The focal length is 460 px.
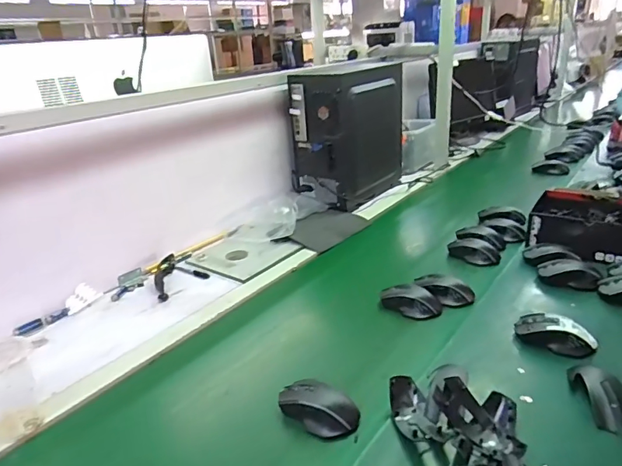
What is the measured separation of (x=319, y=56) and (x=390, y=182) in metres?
0.690

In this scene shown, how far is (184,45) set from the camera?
1.294m

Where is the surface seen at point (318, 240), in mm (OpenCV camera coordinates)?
(19, 19, 1196)

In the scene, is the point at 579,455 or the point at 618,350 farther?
the point at 618,350

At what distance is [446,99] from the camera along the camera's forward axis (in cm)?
163.7

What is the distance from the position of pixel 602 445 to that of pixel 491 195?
1213 mm

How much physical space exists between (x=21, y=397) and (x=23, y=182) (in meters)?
0.460

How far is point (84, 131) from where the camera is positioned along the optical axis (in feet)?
3.164

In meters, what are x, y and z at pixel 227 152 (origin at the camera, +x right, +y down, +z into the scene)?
(-0.225, -0.217, 1.249)

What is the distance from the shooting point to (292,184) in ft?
4.520

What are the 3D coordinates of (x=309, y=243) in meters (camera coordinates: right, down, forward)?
(-0.004, 0.028, 1.177)

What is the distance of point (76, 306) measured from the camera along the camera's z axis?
95.4cm

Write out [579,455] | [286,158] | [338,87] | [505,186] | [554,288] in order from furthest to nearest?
[505,186] > [286,158] > [338,87] > [554,288] > [579,455]

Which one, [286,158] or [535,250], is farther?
[286,158]

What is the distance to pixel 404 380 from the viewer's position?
65.2 centimetres

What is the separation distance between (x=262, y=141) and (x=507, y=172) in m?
0.991

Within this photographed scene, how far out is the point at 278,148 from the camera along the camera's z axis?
1.354 m

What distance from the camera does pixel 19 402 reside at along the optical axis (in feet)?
2.110

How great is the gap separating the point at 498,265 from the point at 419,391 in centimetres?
47.8

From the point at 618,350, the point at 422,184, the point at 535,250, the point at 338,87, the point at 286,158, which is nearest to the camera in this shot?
the point at 618,350

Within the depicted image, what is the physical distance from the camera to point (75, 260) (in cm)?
99.9

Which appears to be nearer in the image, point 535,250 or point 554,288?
point 554,288

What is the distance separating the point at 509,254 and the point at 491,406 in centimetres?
52.0
